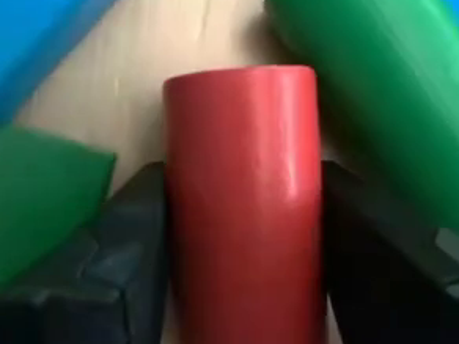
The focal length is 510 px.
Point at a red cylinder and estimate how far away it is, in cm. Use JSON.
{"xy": [242, 110], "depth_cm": 8.5}
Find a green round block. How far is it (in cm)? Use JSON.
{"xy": [365, 22], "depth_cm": 9.3}
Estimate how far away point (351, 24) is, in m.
0.094
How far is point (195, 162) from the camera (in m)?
0.087
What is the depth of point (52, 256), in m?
0.067
